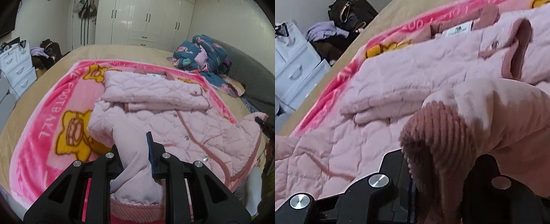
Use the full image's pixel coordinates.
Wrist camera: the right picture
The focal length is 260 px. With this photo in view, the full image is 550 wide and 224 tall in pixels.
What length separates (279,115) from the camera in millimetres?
1606

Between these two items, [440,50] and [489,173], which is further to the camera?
[440,50]

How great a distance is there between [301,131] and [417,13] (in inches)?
27.84

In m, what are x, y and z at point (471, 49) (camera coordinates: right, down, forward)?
(0.101, -0.107, 0.424)

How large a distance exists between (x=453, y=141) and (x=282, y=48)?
1.948 metres

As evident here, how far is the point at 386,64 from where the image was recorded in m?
0.585

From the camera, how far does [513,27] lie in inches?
14.42

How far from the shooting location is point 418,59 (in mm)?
493

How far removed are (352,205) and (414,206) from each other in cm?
1.8

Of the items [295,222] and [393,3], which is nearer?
[295,222]

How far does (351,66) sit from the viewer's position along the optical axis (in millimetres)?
888

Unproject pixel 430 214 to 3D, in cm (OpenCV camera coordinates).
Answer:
(0.6, 3.6, 8.5)

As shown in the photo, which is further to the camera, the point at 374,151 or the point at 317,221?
the point at 374,151

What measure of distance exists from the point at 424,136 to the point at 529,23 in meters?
0.385

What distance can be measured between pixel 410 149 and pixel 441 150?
1.0 centimetres

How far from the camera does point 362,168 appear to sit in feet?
1.381

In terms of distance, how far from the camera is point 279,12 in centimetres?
201.1

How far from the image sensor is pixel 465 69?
39.0 cm

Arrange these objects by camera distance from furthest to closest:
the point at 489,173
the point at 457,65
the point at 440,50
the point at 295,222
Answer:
the point at 440,50
the point at 457,65
the point at 489,173
the point at 295,222

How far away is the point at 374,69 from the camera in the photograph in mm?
613

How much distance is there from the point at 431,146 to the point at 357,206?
29 mm

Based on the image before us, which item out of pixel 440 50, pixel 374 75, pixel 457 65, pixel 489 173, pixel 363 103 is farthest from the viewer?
pixel 374 75

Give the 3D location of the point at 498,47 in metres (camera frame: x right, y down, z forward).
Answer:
(0.135, -0.099, 0.379)
